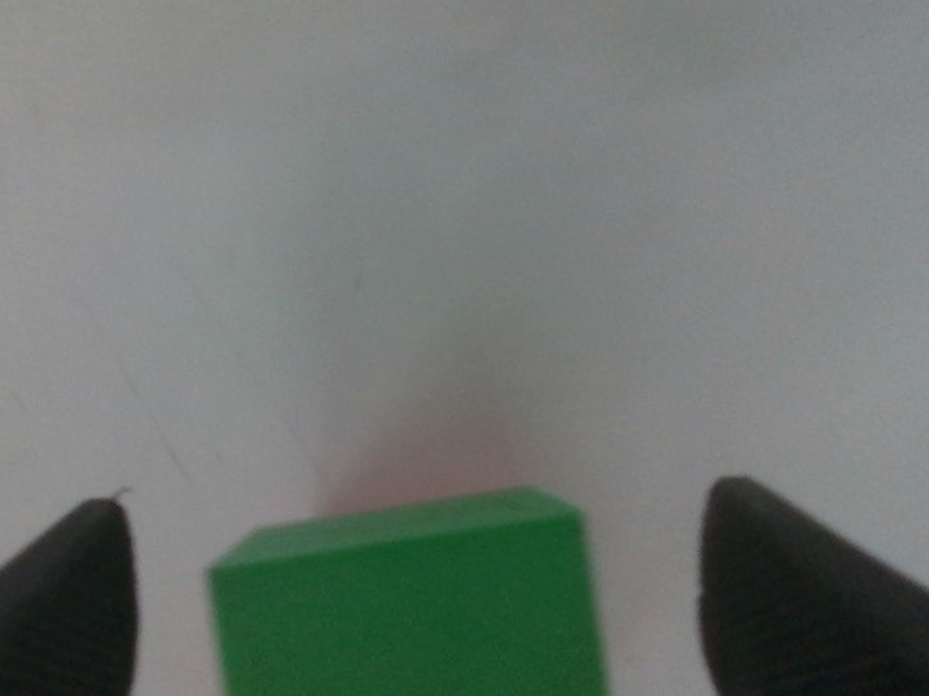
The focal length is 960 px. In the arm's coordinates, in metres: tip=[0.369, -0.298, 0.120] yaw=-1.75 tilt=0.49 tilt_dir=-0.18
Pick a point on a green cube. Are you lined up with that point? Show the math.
Green cube: pixel (403, 612)
Going straight down, the gripper lands at: (425, 549)
Offset right in the image ≈ -0.003 m
Offset up in the image ≈ -0.008 m
Image right, in the arm's axes = (cos(yaw), sin(yaw)) = (cos(-1.75), sin(-1.75)) = (-0.178, -0.984)
Image up, in the arm's axes = (-sin(yaw), cos(yaw)) = (0.984, -0.178)
Move = offset right * image right + offset up * image up = -0.003 * (-0.178, -0.984) + (-0.008) * (0.984, -0.178) = (-0.007, 0.004) m
Goal = tip + move = (0.369, -0.298) + (-0.007, 0.004) = (0.362, -0.294) m
Distance to move = sqrt((-0.007)^2 + 0.004^2) = 0.008 m
Lined up (within 0.02 m)? 0.008 < 0.02, so yes
